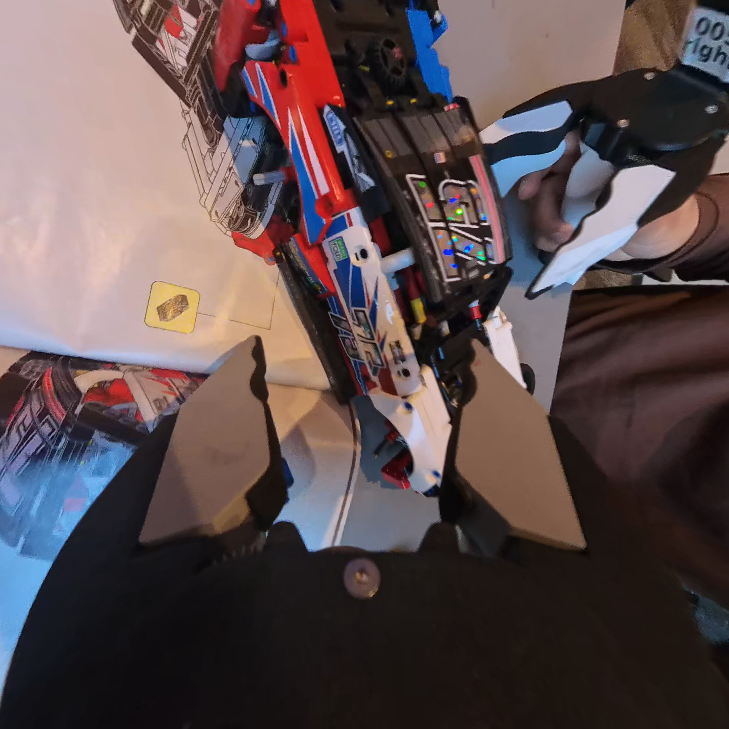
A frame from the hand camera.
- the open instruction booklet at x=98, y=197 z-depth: 4.9 inches
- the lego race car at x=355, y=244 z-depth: 5.7 inches
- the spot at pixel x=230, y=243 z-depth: 6.0 inches
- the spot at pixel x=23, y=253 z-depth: 4.4 inches
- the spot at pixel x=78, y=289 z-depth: 4.8 inches
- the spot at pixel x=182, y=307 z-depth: 5.5 inches
